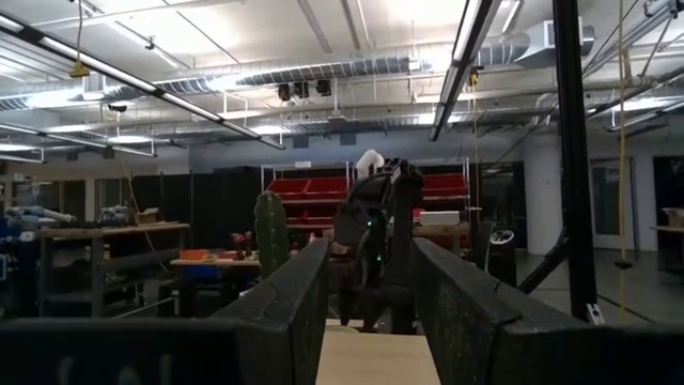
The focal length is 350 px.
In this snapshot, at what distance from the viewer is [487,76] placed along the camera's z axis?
4.044 meters

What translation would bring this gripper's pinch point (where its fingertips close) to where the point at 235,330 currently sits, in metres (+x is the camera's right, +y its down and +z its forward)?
(-0.021, -0.005, -0.074)

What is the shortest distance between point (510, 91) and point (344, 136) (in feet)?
7.423

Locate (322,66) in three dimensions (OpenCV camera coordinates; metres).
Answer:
(-0.230, -1.347, 3.615)

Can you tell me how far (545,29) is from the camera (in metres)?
2.900

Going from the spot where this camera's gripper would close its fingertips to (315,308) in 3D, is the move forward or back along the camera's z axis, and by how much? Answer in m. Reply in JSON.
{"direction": "back", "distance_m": 0.030}

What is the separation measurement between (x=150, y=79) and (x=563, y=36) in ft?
14.194

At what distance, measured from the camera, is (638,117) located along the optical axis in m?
4.481

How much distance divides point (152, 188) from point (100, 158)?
124.1 cm

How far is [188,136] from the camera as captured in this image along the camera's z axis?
16.505 feet

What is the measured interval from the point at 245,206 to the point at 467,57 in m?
3.099

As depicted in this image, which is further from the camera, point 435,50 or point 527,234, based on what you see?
point 527,234

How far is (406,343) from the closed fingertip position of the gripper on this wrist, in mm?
334

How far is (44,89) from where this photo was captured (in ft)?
12.733

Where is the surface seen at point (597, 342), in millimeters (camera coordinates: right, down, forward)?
(30, 17, 40)

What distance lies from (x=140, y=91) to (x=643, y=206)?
6.378 m

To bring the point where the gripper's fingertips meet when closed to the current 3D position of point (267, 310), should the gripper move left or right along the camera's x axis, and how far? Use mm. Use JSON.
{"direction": "left", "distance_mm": 24}

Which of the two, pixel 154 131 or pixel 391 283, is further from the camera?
pixel 154 131

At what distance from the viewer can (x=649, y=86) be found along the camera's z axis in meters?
3.690

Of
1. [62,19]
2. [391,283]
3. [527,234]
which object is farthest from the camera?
[527,234]

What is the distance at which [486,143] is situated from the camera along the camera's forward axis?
15.916 feet

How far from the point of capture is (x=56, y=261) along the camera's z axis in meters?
2.852

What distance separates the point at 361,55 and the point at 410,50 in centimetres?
49.5

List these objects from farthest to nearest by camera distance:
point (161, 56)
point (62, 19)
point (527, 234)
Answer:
point (527, 234), point (161, 56), point (62, 19)

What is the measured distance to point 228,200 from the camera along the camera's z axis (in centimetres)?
446.7

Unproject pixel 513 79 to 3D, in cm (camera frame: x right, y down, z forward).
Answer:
(198.1, -135.7, 402.1)
